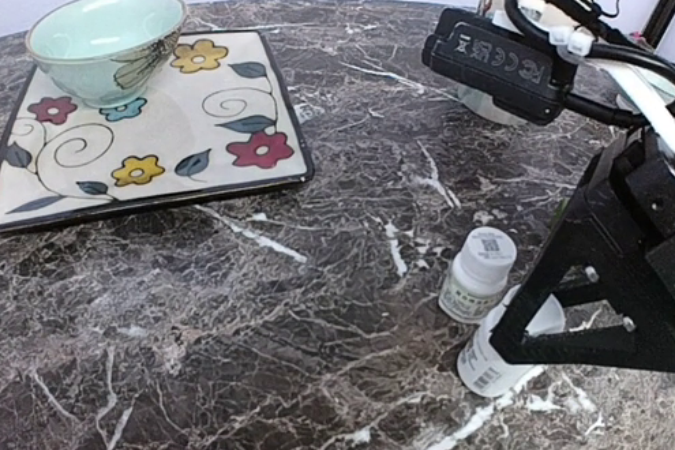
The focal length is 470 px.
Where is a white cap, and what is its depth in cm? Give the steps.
Pixel: (488, 254)
Opposite edges: (465, 243), (512, 266)
Apparent size = √((512 - 465)² + (266 - 243)²) = 52 px
Real size ≈ 2.5 cm
Depth = focal length · real size / apparent size = 470 · 2.5 / 52 = 22.6 cm
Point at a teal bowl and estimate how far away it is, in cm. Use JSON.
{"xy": [101, 45], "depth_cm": 28.8}
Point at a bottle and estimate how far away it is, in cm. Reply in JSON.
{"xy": [476, 281], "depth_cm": 22.3}
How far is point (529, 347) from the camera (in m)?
0.172
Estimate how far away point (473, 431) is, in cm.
21.3
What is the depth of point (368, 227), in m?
0.281
